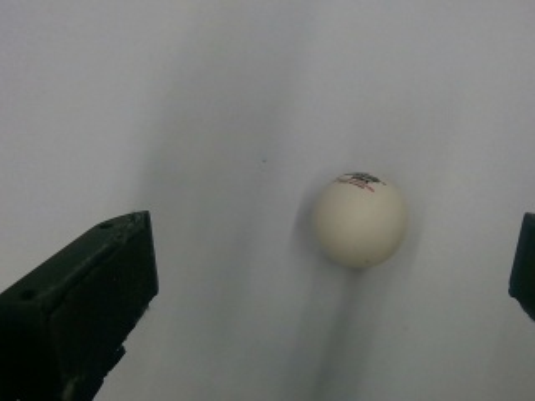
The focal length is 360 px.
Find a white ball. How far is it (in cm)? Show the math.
Location: (361, 208)
Edges: (338, 263), (380, 179)
Size in pixels = sqrt((380 - 338)^2 + (263 - 179)^2) = 94 px
Real size ≈ 3.8 cm
Distance = focal length * real size / size in pixels = 360 * 3.8 / 94 = 14.6 cm
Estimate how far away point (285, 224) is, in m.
0.18
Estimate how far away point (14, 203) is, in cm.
21.5
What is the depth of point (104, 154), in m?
0.21
